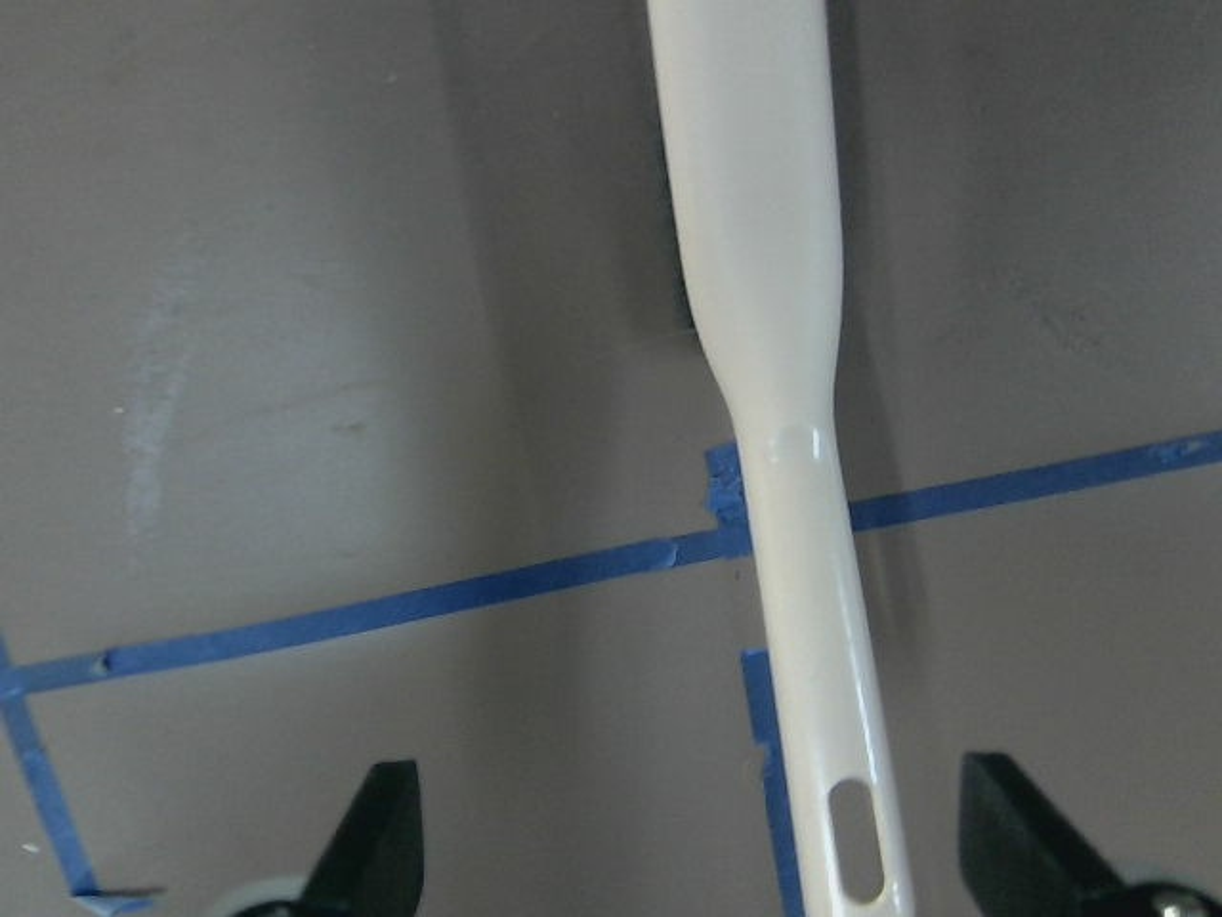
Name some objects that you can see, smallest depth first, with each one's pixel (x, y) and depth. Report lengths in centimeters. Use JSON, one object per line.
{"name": "white plastic spatula", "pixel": [745, 98], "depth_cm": 19.3}
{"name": "blue tape", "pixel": [1119, 467], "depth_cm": 27.0}
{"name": "blue tape", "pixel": [726, 501], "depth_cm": 27.2}
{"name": "blue tape", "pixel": [655, 554], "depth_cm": 27.6}
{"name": "blue tape", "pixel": [755, 663], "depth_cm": 28.5}
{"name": "blue tape", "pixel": [46, 791], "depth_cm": 29.6}

